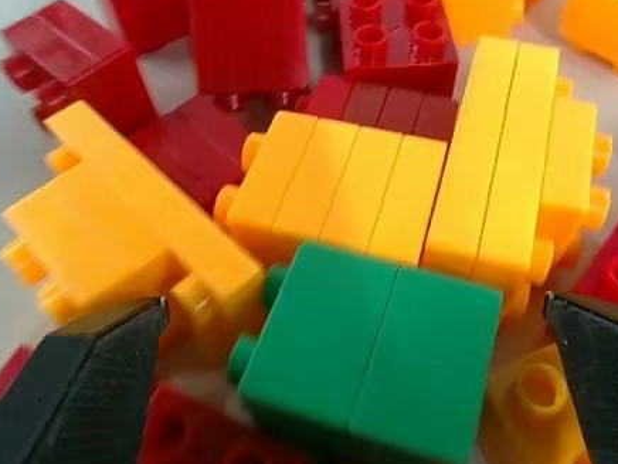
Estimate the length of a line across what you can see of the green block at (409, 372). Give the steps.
Physical size ≈ 1.8 cm
Opposite edges: (370, 361), (483, 393)
Size in the image = √((483 - 370)² + (393 - 361)²) = 117 px
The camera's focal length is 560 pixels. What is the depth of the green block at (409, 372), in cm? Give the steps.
Depth = focal length × physical size / size in the image = 560 × 1.8 / 117 = 8.6 cm
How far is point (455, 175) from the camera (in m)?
0.111
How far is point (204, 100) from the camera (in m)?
0.146
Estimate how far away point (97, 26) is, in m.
0.140
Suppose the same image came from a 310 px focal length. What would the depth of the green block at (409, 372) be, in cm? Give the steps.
Depth = focal length × physical size / size in the image = 310 × 1.8 / 117 = 4.8 cm
